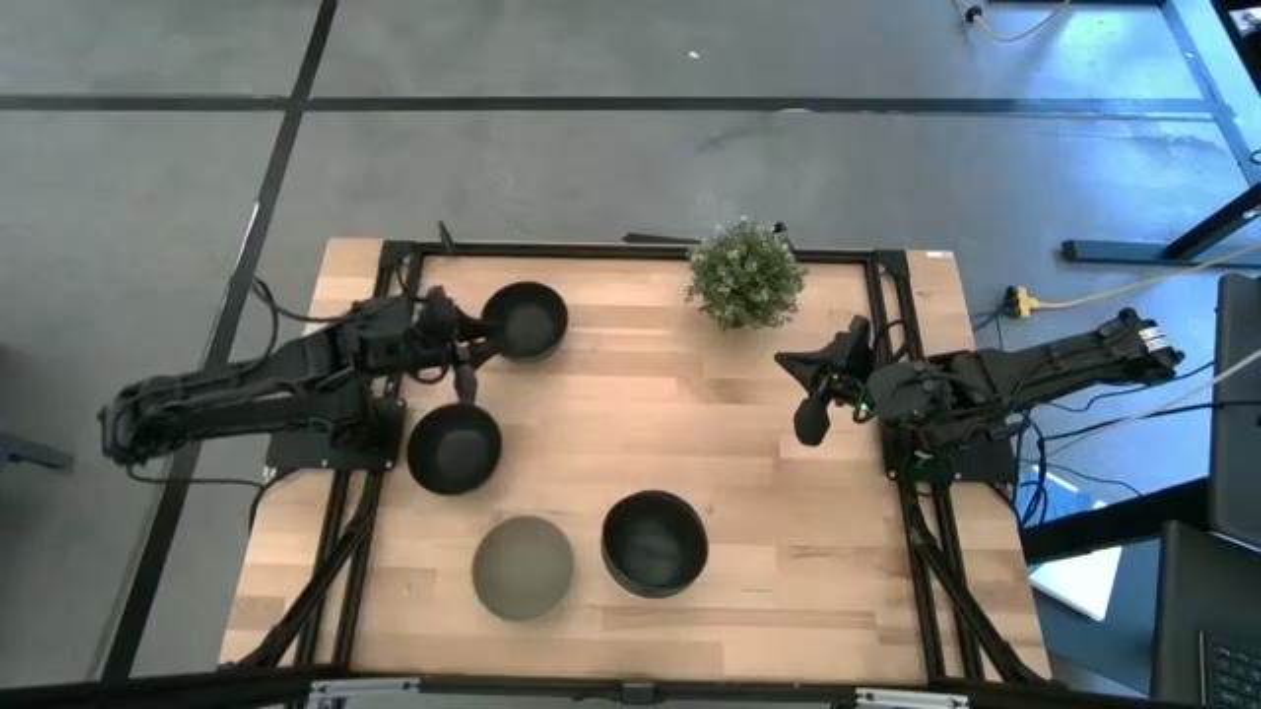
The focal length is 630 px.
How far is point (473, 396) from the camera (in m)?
0.837
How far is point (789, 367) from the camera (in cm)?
85.0
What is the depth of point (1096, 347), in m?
0.728
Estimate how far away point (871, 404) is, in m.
0.777
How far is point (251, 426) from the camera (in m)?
0.850
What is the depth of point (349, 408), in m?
0.912
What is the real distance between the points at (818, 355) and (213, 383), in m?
0.758
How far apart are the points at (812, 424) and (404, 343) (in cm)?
53.4
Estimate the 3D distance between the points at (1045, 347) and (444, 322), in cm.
73.0
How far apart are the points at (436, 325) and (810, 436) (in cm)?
49.5
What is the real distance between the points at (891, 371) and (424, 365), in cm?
58.7
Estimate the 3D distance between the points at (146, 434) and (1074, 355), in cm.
110.5
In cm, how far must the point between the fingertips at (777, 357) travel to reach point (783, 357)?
1.0
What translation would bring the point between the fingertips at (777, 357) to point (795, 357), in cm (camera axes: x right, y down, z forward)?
1.9, 0.0, -2.0
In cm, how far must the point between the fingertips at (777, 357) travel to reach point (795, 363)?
3.3
